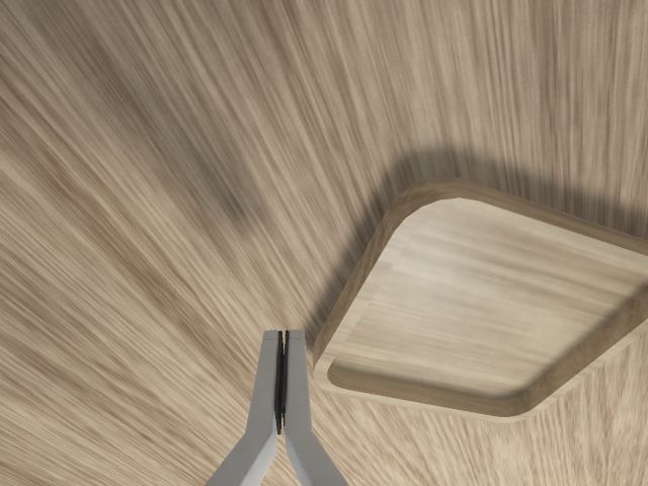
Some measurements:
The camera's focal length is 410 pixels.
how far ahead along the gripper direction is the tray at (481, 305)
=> 0.029 m more.
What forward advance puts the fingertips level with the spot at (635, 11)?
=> Approx. 0.031 m.
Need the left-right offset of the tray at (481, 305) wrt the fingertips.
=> It comes to 0.073 m to the right.
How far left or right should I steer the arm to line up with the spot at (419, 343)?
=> Probably 0.052 m to the right.
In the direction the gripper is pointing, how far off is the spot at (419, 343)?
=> 0.029 m more.
